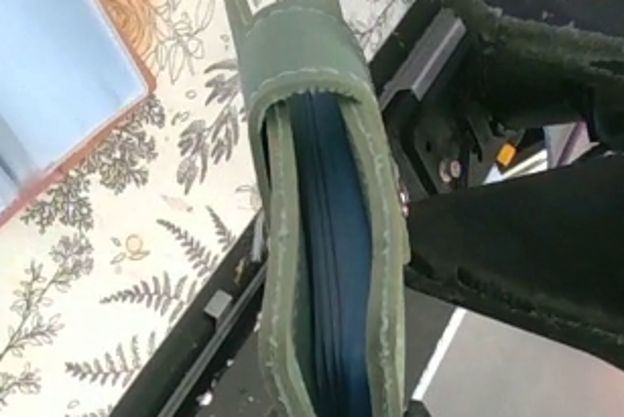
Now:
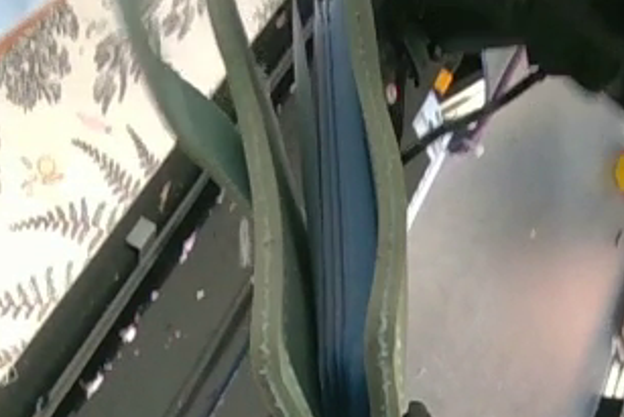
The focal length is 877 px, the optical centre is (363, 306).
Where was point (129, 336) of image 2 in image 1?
[205, 401]
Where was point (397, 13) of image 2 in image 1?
[460, 92]
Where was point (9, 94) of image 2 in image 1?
[102, 180]
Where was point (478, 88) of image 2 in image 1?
[540, 158]
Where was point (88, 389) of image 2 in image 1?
out of view
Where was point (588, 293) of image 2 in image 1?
out of view
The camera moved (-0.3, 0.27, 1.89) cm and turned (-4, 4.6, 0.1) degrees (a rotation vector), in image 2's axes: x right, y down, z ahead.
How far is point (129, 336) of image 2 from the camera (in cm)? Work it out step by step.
Same point in image 1: (205, 401)
Lens distortion: small
Without the rotation = (205, 401) rotated by (4, -4.6, -0.1) degrees = (132, 341)
Parallax in y = 341 - 336 = 5 px, too small to triangulate
Depth by eye ~ 35.9 cm
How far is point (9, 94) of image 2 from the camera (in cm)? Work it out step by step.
Same point in image 1: (102, 180)
Lens distortion: small
Without the rotation = (102, 180) rotated by (4, -4.6, -0.1) degrees = (19, 113)
Parallax in y = 113 - 94 = 19 px
Pixels from centre = 113 - 306 = -193 px
Depth = (focal length * move down - pixels from centre * move ahead) / parallax = (877 * 0.27 - (-193) * 1.89) / 19 = (236.79 - (-364.77)) / 19 = 601.56 / 19 = 31.7 cm
